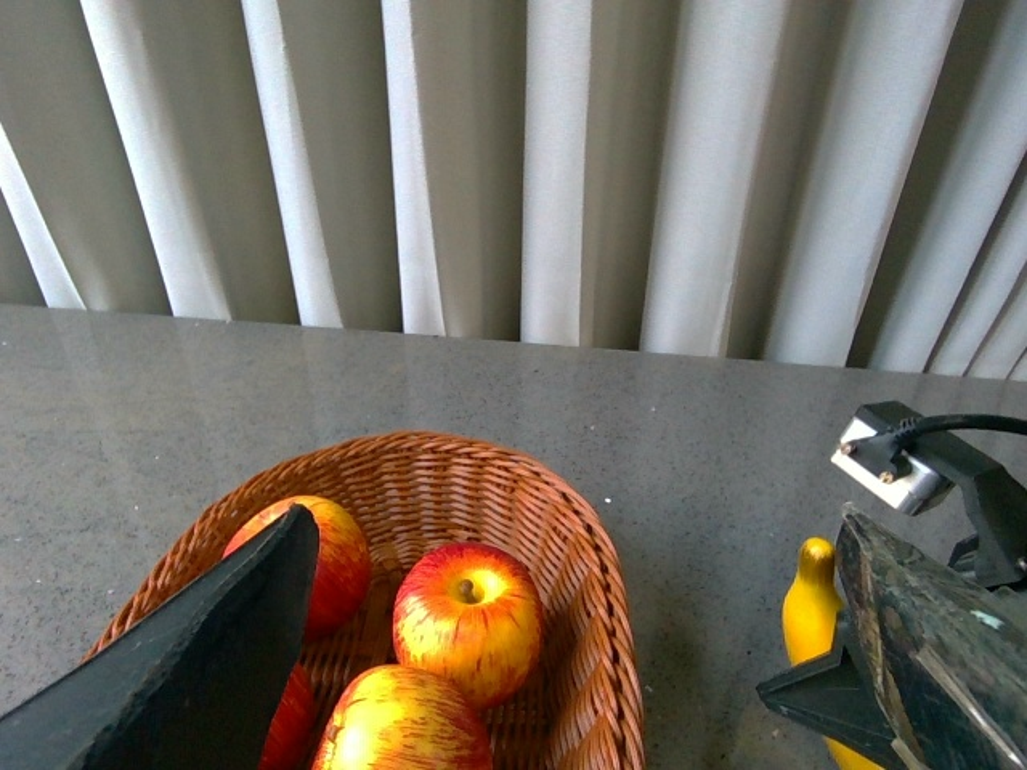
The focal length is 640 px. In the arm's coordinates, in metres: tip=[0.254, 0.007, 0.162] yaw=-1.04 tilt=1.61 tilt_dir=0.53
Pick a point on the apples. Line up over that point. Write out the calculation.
Apples: pixel (467, 618)
Going straight down, the gripper lands: below the image
Error right in the image ≈ -0.023 m
Error up in the image ≈ 0.120 m
Image right, in the arm's axes = (cos(yaw), sin(yaw)) = (cos(-1.04), sin(-1.04)) = (0.506, -0.862)
Image up, in the arm's axes = (-sin(yaw), cos(yaw)) = (0.862, 0.506)
Move = error right * image right + error up * image up = -0.023 * (0.506, -0.862) + 0.120 * (0.862, 0.506) = (0.092, 0.081) m
Target = tip + move = (0.254, 0.007) + (0.092, 0.081) = (0.346, 0.088) m
Distance to move = sqrt(0.092^2 + 0.081^2) = 0.123 m
Lined up before moving (within 0.02 m)? 0.123 >= 0.02, so no
